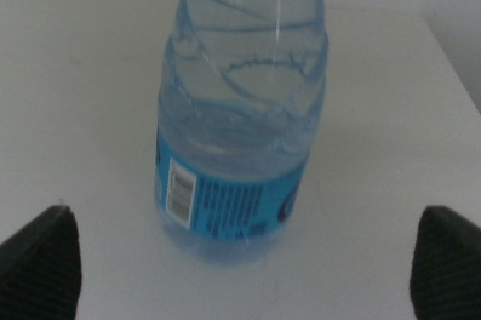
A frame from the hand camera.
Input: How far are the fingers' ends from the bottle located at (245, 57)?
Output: 71 millimetres
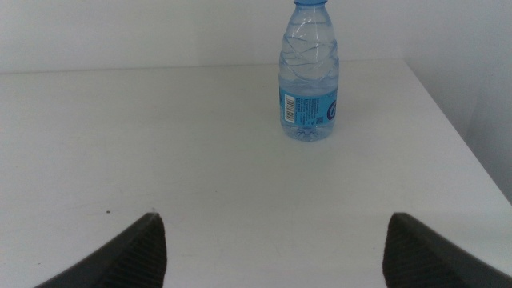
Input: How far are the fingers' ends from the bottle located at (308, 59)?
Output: 275 millimetres
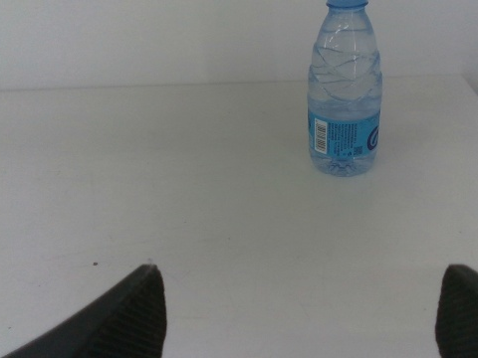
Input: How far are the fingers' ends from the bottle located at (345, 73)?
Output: 276 millimetres
